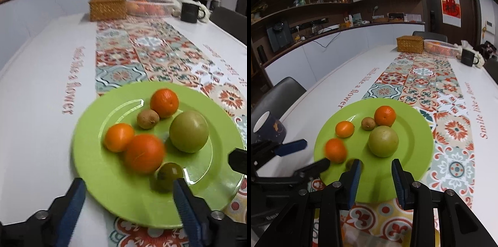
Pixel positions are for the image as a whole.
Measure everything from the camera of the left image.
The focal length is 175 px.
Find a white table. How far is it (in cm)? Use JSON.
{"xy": [17, 125], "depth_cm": 24.6}
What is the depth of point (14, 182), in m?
0.18
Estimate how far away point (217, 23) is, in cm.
66.9
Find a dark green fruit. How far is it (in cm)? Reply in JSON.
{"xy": [169, 175], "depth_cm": 16.3}
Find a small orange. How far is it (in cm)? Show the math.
Location: (119, 137)
Edge pixels: (108, 150), (128, 124)
Apparent size = sqrt((128 - 108)**2 + (150 - 124)**2) = 33 px
Physical size ~ 3.7 cm
Depth = focal length * physical size / apparent size = 175 * 3.7 / 33 = 19.6 cm
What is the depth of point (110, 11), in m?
0.59
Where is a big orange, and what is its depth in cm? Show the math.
Location: (145, 153)
Edge pixels: (134, 172), (154, 135)
Apparent size = sqrt((154 - 134)**2 + (172 - 135)**2) = 42 px
Physical size ~ 4.4 cm
Depth = focal length * physical size / apparent size = 175 * 4.4 / 42 = 18.3 cm
